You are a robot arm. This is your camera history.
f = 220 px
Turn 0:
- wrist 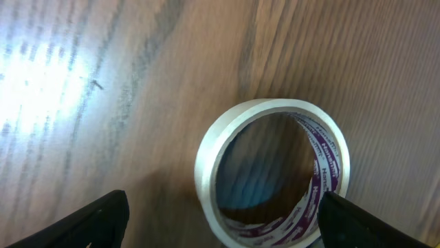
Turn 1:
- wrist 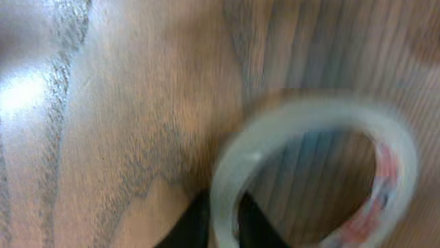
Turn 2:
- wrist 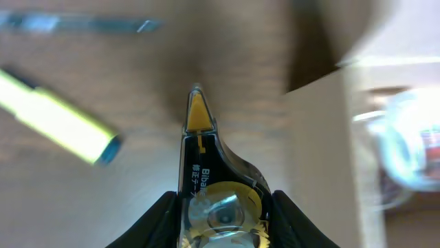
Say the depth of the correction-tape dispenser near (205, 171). 0.080 m
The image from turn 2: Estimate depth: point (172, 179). 0.209 m
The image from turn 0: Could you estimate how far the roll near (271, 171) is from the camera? 0.146 m
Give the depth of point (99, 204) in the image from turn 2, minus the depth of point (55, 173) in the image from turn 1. 0.122 m
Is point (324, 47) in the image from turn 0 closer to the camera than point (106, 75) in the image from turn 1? No
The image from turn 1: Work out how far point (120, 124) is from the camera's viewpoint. 0.077 m
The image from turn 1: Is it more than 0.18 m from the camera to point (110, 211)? No
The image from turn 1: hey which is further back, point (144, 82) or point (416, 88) Point (416, 88)
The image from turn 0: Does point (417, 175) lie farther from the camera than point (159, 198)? Yes
